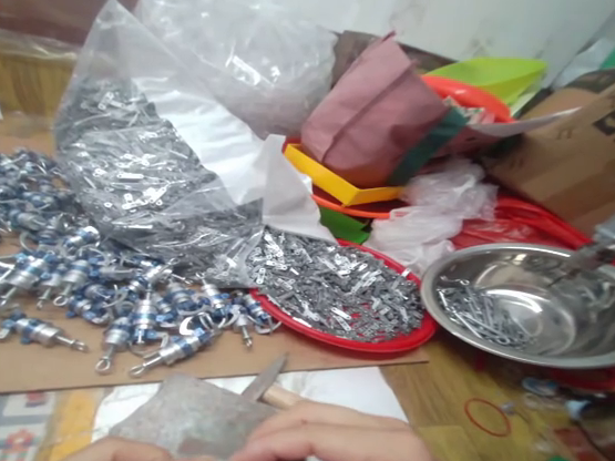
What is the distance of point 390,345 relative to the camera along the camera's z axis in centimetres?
34.1

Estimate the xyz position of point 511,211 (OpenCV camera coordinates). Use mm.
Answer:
(276, -29, 531)

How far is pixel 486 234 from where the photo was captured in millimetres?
518

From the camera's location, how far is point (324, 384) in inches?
11.52

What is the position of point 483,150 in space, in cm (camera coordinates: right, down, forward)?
(23.2, -13.7, 53.2)

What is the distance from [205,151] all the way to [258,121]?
0.185 m

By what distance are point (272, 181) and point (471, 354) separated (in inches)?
13.01

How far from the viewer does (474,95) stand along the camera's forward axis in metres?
0.490

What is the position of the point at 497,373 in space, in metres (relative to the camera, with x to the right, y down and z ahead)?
(0.203, 0.204, 0.374)

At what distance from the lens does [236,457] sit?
132 mm

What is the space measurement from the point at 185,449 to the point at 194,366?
10.5 centimetres

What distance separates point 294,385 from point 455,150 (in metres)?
0.440

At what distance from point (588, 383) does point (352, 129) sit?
447 mm

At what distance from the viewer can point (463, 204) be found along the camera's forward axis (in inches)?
20.02

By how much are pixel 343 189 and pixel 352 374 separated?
298 mm

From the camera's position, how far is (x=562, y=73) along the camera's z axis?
75.5 centimetres

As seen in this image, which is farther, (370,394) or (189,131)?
(189,131)

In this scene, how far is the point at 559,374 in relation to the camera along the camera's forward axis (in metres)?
0.373

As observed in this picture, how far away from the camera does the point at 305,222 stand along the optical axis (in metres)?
0.445
